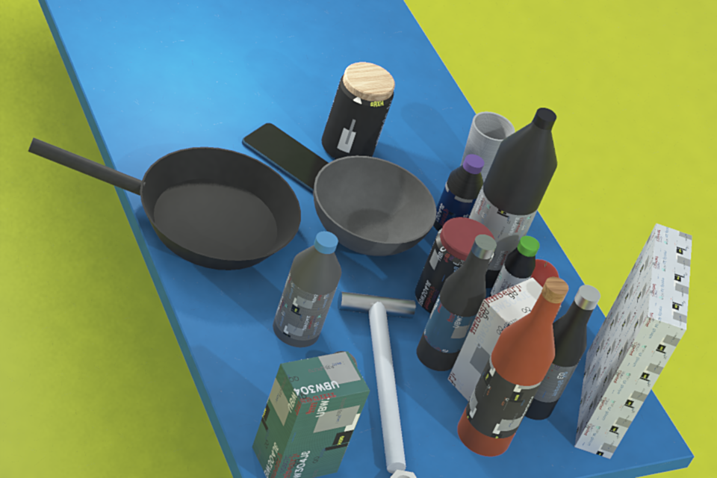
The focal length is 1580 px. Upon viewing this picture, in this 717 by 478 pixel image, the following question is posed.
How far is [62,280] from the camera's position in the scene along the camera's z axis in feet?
9.860

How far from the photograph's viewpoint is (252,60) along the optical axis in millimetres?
2646

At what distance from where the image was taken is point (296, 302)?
2148 mm

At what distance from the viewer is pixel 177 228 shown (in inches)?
90.72

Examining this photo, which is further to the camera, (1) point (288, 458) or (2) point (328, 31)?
(2) point (328, 31)

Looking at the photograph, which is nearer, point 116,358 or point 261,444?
point 261,444

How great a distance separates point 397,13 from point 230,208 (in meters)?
0.666

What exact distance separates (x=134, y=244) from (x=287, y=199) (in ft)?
2.732

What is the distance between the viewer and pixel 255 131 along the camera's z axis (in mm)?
2501

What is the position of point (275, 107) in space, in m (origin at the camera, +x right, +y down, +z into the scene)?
(-0.135, -0.214, 2.570)

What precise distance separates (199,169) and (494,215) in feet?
1.493

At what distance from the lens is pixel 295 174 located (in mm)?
2452

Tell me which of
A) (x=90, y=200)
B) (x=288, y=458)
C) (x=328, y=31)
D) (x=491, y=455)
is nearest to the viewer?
(x=288, y=458)

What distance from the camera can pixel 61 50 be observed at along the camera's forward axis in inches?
100.79

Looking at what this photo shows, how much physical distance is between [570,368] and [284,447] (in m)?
0.434

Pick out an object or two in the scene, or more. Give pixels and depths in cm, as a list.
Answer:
- bottle (460,191): 239.2 cm

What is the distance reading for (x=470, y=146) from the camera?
250.9 centimetres

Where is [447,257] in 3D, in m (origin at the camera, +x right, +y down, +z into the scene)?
(0.127, 0.026, 2.240)
